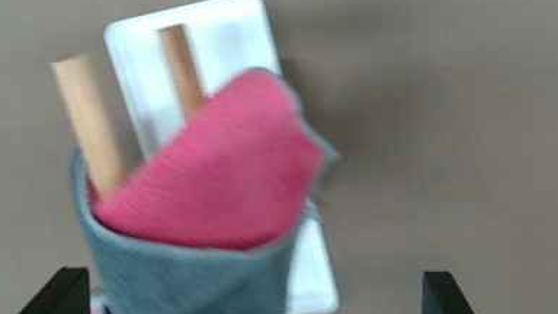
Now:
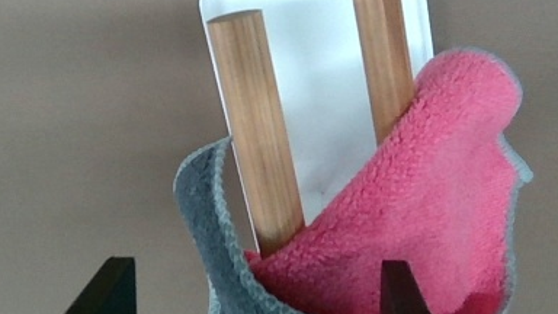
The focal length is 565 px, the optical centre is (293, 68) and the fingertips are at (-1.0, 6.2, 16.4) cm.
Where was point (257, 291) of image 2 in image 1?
[93, 224]
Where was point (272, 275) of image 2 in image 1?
[101, 214]
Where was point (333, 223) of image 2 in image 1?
[139, 182]
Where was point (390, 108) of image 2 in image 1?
[188, 110]
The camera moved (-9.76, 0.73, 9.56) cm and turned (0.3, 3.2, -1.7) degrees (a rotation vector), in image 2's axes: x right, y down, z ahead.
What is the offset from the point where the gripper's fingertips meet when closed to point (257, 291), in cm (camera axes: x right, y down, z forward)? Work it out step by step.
Same point in image 1: (93, 224)
Lens distortion: small
Without the rotation = (93, 224) rotated by (-0.3, -3.2, 1.7) degrees = (52, 224)
Disparity in x = 52 - 257 = -205 px
Pixels from centre = 52 - 293 = -241 px
Depth = (focal length · move right - pixels from centre · move ahead) / disparity = (565 · (-9.76) - (-241) · 9.56) / (-205) = (-5514.4 - (-2303.96)) / (-205) = -3210.44 / (-205) = 15.7 cm
Right of the camera = (x - centre x) · depth / focal length = (257 - 293) · 15.7 / 565 = -1.0 cm
Down from the camera = (y - centre y) · depth / focal length = (291 - 68) · 15.7 / 565 = 6.2 cm
Offset = (right, down, depth) - fingertips = (-1.0, 6.2, 15.7) - (-1.0, 6.2, 16.4) = (0.0, 0.0, -0.7) cm
If I closed now, would that point be between the fingertips? yes
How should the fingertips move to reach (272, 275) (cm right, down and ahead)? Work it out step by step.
Same point in image 1: (101, 214)
Lens distortion: small
Without the rotation = (101, 214) rotated by (-0.3, -3.2, 1.7) degrees = (60, 214)
Disparity in x = 60 - 272 = -212 px
Pixels from centre = 60 - 293 = -233 px
Depth = (focal length · move right - pixels from centre · move ahead) / disparity = (565 · (-9.76) - (-233) · 9.56) / (-212) = (-5514.4 - (-2227.48)) / (-212) = -3286.92 / (-212) = 15.5 cm
Right of the camera = (x - centre x) · depth / focal length = (272 - 293) · 15.5 / 565 = -0.6 cm
Down from the camera = (y - centre y) · depth / focal length = (275 - 68) · 15.5 / 565 = 5.7 cm
Offset = (right, down, depth) - fingertips = (-0.6, 5.7, 15.5) - (-1.0, 6.2, 16.4) = (0.4, -0.5, -0.9) cm
If I closed now, would that point be between the fingertips? yes
